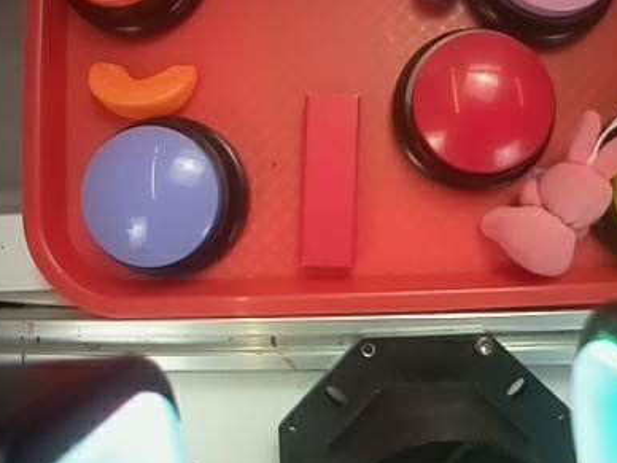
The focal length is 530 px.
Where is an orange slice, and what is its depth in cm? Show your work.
Pixel: (143, 86)
Edge pixels: (89, 90), (192, 94)
Size in the image = √((192 - 89)² + (94 - 90)²) = 103 px
True size ≈ 5.5 cm
Distance from the camera = focal length × true size / size in the image = 530 × 5.5 / 103 = 28.3 cm
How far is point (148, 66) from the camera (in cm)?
29.0
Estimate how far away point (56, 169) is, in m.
0.28
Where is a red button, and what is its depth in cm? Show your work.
Pixel: (476, 101)
Edge pixels: (475, 29), (475, 190)
Size in the image = 190 - 29 = 161 px
True size ≈ 8.2 cm
Distance from the camera = focal length × true size / size in the image = 530 × 8.2 / 161 = 27.0 cm
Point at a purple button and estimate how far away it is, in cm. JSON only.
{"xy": [156, 193], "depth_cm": 25.6}
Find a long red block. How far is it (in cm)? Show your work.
Pixel: (331, 182)
Edge pixels: (326, 267), (332, 94)
Size in the image = √((332 - 326)² + (267 - 94)²) = 173 px
True size ≈ 9.1 cm
Distance from the camera = focal length × true size / size in the image = 530 × 9.1 / 173 = 27.9 cm
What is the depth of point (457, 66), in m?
0.26
